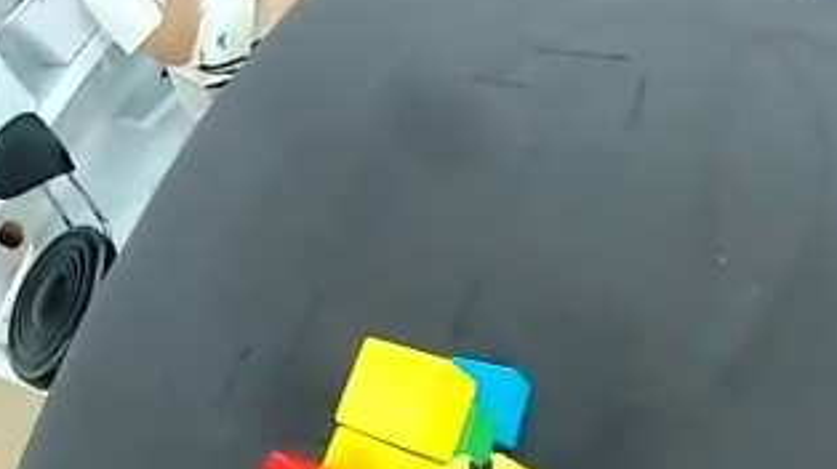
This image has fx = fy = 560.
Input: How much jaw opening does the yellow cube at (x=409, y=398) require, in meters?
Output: I'd estimate 0.040 m.
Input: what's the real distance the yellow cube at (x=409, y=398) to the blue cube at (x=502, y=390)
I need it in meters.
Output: ~0.066 m
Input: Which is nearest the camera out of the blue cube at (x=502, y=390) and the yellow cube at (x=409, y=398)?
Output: The yellow cube, I think.
